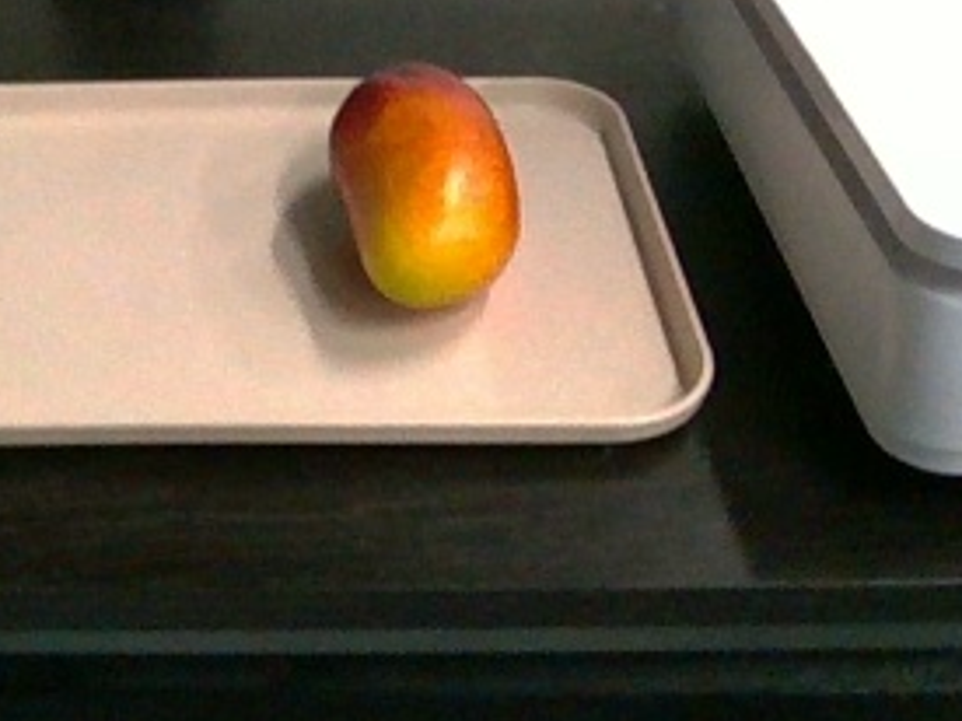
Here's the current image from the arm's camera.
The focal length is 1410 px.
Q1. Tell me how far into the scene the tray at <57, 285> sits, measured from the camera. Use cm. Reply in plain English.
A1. Looking through the camera, the tray at <57, 285> is about 49 centimeters away.

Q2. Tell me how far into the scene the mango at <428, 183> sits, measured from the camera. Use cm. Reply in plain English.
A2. Looking through the camera, the mango at <428, 183> is about 45 centimeters away.

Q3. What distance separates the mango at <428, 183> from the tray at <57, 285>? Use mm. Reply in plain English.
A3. The 3D distance between the mango at <428, 183> and the tray at <57, 285> comes to 138 millimeters.

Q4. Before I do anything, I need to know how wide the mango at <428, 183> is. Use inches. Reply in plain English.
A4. The mango at <428, 183> is roughly 2 inches across.

